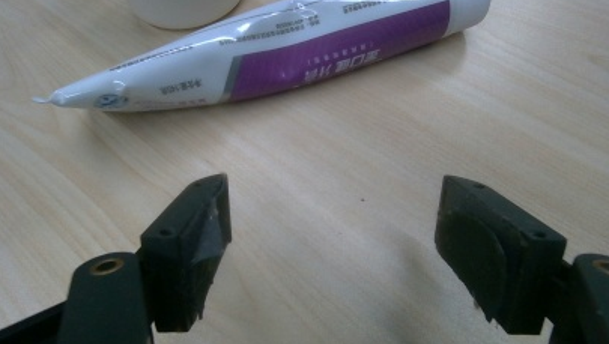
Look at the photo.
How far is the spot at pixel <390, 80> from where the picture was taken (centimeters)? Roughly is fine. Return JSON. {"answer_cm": 16}
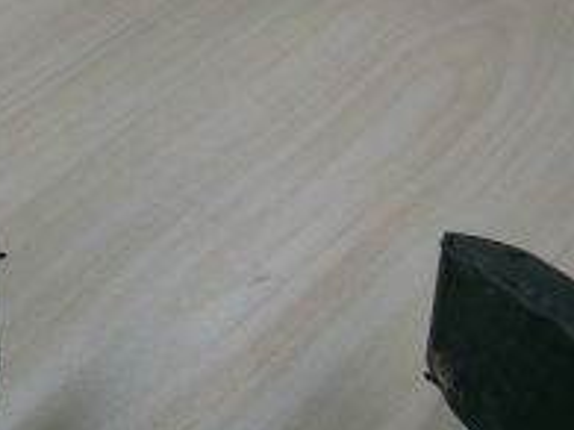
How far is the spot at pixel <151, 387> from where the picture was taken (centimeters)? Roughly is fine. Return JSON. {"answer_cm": 12}
